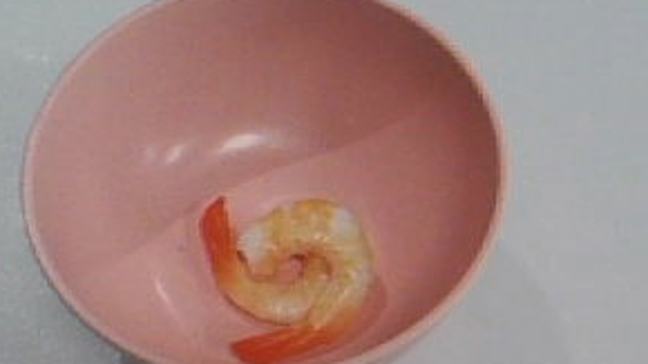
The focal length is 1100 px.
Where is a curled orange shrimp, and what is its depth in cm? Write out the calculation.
Position in the image: (298, 271)
Edge pixels: (223, 287), (369, 248)
Size in the image = √((369 - 223)² + (287 - 248)²) = 151 px
Actual size ≈ 4.7 cm
Distance from the camera = focal length · actual size / size in the image = 1100 · 4.7 / 151 = 34.2 cm
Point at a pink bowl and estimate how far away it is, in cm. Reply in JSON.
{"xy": [258, 92], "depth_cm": 35.9}
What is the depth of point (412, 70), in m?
0.339
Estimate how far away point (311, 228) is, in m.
0.336
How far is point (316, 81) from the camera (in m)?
0.357
